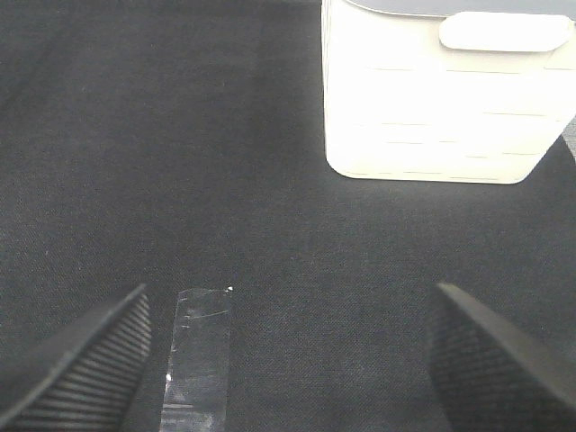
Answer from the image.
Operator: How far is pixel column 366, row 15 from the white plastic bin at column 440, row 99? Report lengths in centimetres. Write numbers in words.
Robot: nine centimetres
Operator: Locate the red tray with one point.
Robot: not found
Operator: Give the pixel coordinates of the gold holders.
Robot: not in frame
